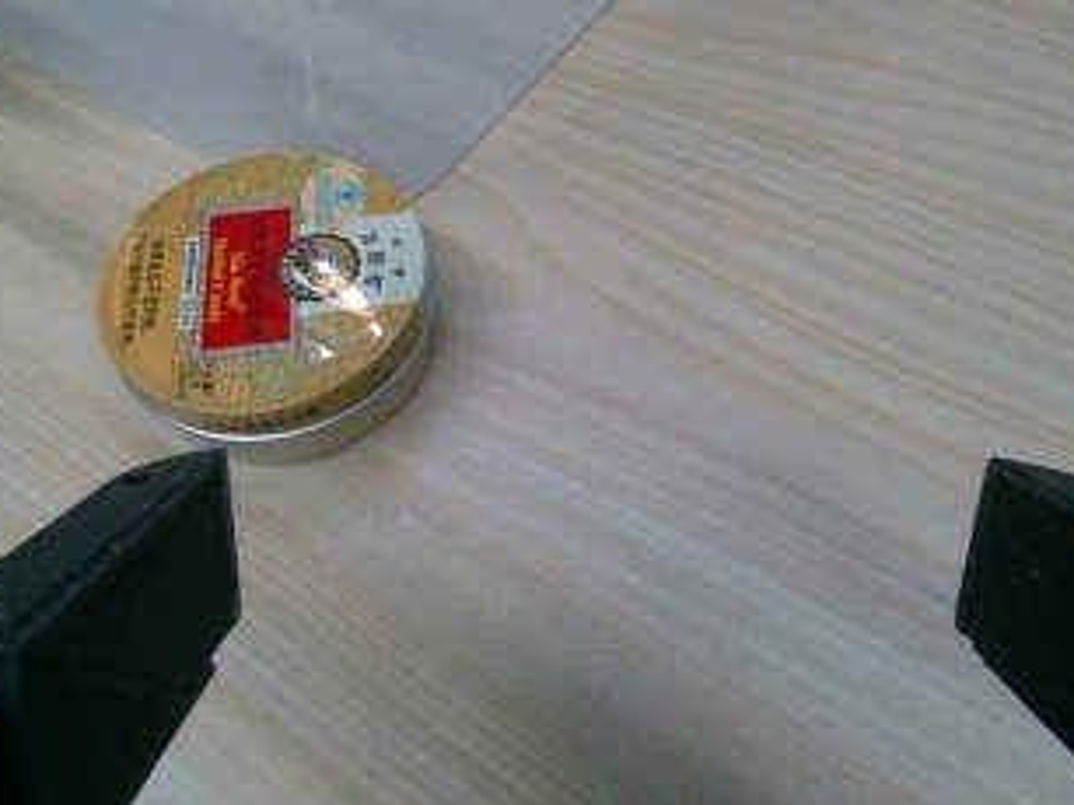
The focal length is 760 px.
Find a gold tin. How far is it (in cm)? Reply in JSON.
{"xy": [271, 302], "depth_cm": 15.7}
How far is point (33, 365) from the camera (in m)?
0.178
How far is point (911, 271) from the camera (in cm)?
18.8
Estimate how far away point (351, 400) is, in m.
0.153
